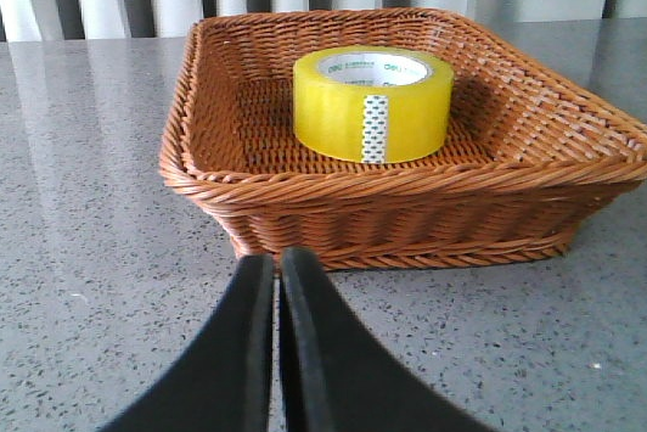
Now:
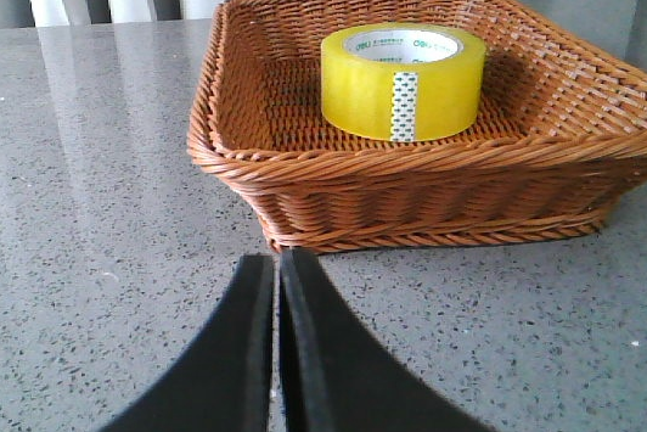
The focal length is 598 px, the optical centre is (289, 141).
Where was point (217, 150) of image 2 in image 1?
[189, 171]
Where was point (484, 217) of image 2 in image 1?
[451, 239]
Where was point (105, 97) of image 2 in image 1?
[76, 114]
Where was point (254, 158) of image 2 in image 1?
[226, 180]
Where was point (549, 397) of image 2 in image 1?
[514, 419]
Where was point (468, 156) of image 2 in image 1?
[435, 180]
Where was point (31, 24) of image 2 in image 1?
[2, 39]
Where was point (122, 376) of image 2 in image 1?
[90, 400]
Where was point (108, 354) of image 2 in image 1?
[77, 377]
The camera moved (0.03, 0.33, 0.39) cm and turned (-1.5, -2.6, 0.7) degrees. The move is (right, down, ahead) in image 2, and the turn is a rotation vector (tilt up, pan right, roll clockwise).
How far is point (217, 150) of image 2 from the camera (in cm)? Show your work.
Same point in image 1: (189, 171)
Lens distortion: small
Without the rotation = (189, 171) rotated by (1.5, 2.6, -0.7) degrees = (217, 156)
Disparity in y = 156 - 150 = 6 px, too small to triangulate
Depth by eye ~ 27.1 cm
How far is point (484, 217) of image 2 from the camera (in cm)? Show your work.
Same point in image 1: (451, 239)
Lens distortion: small
Without the rotation = (451, 239) rotated by (1.5, 2.6, -0.7) degrees = (481, 222)
Disparity in y = 222 - 217 = 5 px, too small to triangulate
Depth by eye ~ 29.3 cm
